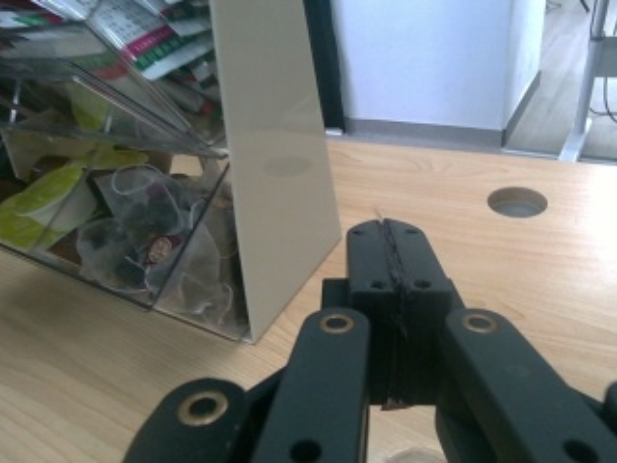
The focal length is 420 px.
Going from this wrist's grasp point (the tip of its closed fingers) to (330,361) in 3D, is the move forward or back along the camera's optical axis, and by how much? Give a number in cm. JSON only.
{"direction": "back", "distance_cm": 4.9}

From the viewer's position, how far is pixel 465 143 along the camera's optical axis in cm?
177.5

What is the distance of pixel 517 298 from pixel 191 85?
24.0 cm

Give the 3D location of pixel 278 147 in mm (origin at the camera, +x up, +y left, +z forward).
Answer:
(53, 18, 266)

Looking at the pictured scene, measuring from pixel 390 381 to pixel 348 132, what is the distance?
79.43 inches

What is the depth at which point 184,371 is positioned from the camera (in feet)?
0.922

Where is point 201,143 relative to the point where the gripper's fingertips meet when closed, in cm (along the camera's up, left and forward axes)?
(5.4, 7.7, 12.3)

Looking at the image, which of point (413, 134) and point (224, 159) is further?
point (413, 134)

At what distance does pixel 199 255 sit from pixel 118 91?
9.2 cm

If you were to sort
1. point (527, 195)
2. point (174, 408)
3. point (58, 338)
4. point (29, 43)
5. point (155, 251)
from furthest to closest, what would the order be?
point (527, 195), point (58, 338), point (155, 251), point (29, 43), point (174, 408)

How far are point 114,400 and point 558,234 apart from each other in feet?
1.105

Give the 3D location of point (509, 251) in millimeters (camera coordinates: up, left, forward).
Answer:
(-16, -155, 309)

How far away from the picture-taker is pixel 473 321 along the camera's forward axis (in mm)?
71

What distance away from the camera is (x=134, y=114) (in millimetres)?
226

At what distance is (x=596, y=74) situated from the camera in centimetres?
143.3

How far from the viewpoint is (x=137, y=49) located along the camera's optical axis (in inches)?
7.93

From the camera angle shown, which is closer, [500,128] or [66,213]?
[66,213]

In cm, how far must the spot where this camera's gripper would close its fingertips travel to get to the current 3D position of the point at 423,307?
3.4

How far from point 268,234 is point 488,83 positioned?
1620 mm

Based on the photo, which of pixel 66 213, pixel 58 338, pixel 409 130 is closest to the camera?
pixel 66 213

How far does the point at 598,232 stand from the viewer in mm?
305

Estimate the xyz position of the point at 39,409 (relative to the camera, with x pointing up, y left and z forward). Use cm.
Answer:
(-11.3, 17.0, 28.0)

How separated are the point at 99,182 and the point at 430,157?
32.3 centimetres

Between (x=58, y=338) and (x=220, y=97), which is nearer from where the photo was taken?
(x=220, y=97)

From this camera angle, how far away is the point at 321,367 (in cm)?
6.1

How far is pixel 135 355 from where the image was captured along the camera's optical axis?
0.302 metres

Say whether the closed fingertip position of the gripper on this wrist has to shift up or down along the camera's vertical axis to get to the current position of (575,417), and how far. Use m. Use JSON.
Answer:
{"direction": "down", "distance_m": 0.016}
